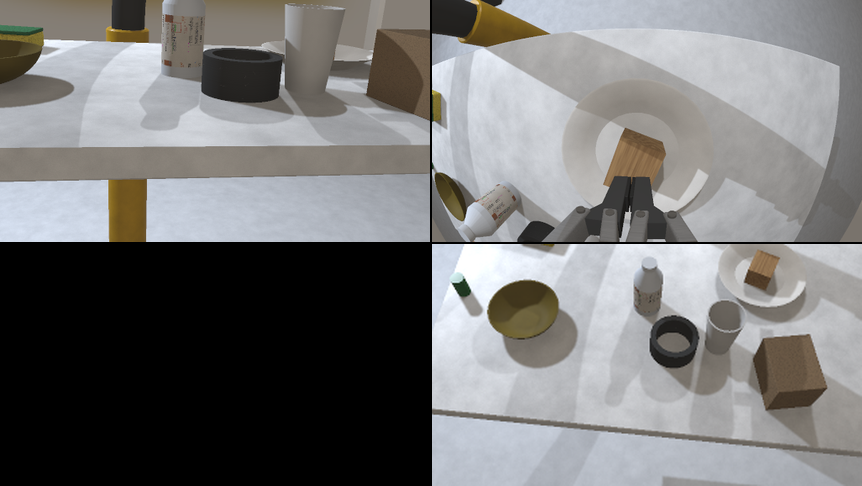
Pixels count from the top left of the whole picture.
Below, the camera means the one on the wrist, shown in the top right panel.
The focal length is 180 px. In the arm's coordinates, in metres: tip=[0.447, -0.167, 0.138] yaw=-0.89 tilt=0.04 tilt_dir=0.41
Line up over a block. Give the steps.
Block: pixel (636, 157)
Spot straight below the gripper: (636, 147)
Error right in the image ~ -0.002 m
Error up in the image ~ -0.012 m
Image right, in the arm's axes = (cos(yaw), sin(yaw)) = (cos(-0.89), sin(-0.89)) = (0.629, -0.777)
Image up, in the arm's axes = (-sin(yaw), cos(yaw)) = (0.777, 0.629)
Move = error right * image right + error up * image up = -0.002 * (0.629, -0.777) + (-0.012) * (0.777, 0.629) = (-0.011, -0.006) m
Goal = tip + move = (0.447, -0.167) + (-0.011, -0.006) = (0.436, -0.173) m
Distance to move = sqrt((-0.011)**2 + (-0.006)**2) = 0.013 m
Lined up before moving (within 0.02 m)? 0.013 < 0.02, so yes
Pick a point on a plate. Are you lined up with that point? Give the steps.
Plate: pixel (645, 118)
Spot straight below the gripper: (636, 147)
Error right in the image ~ 0.008 m
Error up in the image ~ 0.024 m
Image right, in the arm's axes = (cos(yaw), sin(yaw)) = (cos(-0.89), sin(-0.89)) = (0.629, -0.777)
Image up, in the arm's axes = (-sin(yaw), cos(yaw)) = (0.777, 0.629)
Move = error right * image right + error up * image up = 0.008 * (0.629, -0.777) + 0.024 * (0.777, 0.629) = (0.024, 0.009) m
Goal = tip + move = (0.447, -0.167) + (0.024, 0.009) = (0.471, -0.158) m
Distance to move = sqrt(0.024**2 + 0.009**2) = 0.026 m
Lined up (within 0.02 m)? 0.026 >= 0.02, so no
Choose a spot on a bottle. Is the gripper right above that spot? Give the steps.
Bottle: pixel (490, 211)
Spot straight below the gripper: (636, 147)
Error right in the image ~ -0.234 m
Error up in the image ~ -0.116 m
Image right, in the arm's axes = (cos(yaw), sin(yaw)) = (cos(-0.89), sin(-0.89)) = (0.629, -0.777)
Image up, in the arm's axes = (-sin(yaw), cos(yaw)) = (0.777, 0.629)
Move = error right * image right + error up * image up = -0.234 * (0.629, -0.777) + (-0.116) * (0.777, 0.629) = (-0.237, 0.109) m
Goal = tip + move = (0.447, -0.167) + (-0.237, 0.109) = (0.210, -0.058) m
Distance to move = sqrt((-0.237)**2 + 0.109**2) = 0.261 m
Lined up (within 0.02 m)? 0.261 >= 0.02, so no
